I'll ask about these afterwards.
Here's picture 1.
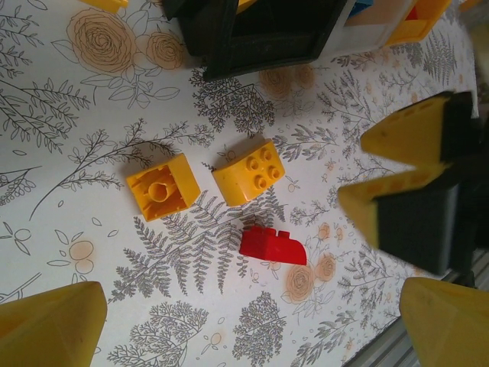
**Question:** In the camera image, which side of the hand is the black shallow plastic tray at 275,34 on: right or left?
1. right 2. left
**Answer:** 1. right

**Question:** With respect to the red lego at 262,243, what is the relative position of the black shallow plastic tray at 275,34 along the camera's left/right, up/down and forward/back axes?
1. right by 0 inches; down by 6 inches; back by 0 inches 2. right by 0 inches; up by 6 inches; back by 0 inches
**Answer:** 2. right by 0 inches; up by 6 inches; back by 0 inches

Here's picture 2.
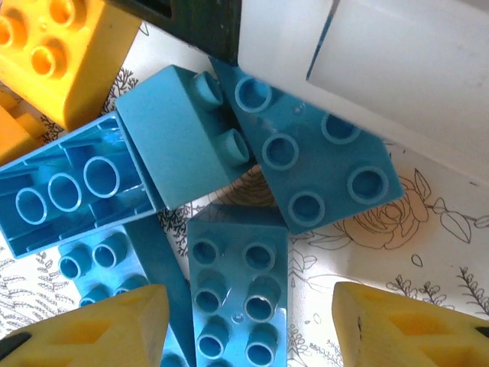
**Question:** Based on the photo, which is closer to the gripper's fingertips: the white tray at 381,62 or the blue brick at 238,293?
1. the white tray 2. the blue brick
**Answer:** 2. the blue brick

